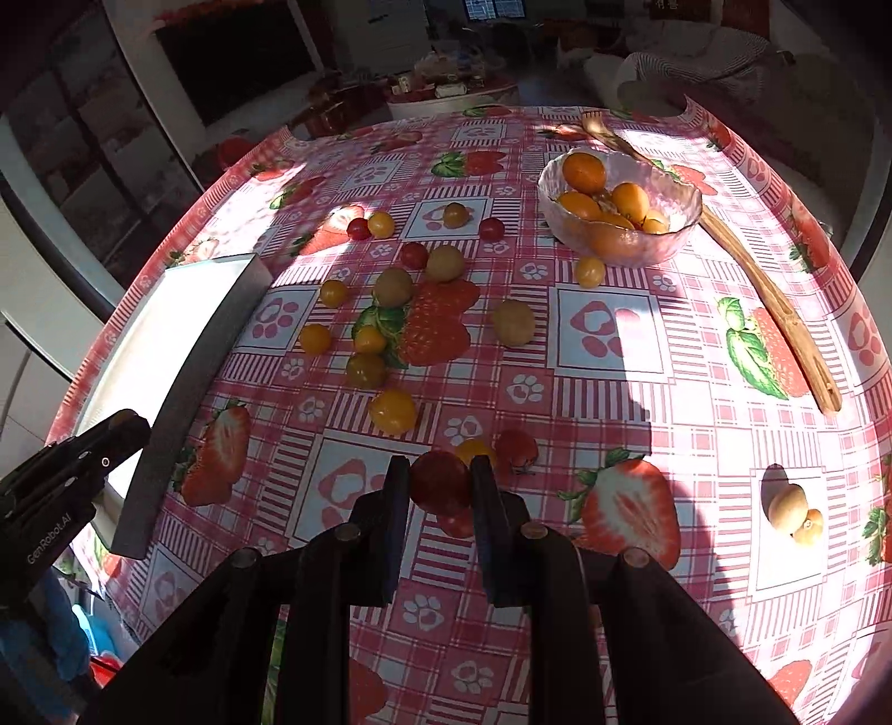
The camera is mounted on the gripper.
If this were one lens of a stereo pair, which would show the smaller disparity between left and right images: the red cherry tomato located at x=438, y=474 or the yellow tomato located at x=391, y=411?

The yellow tomato.

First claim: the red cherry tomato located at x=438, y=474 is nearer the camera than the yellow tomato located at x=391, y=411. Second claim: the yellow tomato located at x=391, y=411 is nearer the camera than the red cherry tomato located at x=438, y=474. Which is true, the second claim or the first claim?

The first claim.

